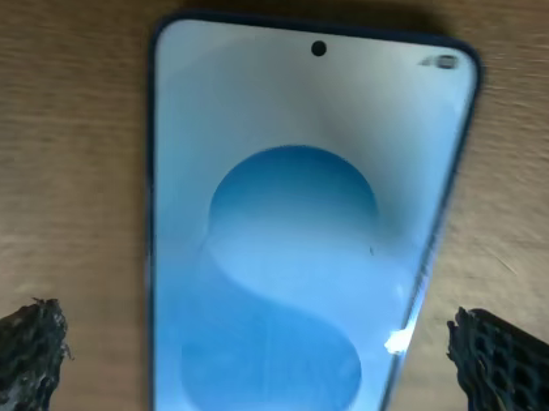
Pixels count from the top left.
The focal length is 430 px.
[request] Does the phone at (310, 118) appear on the left or right relative to the tool tip? Format: JSON
[reply] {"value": "right"}
[request] what's the forward distance to the phone from the fingertips along the gripper's axis
Report lengths in cm. A rough figure will do. Format: JSON
[reply] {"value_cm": 3}
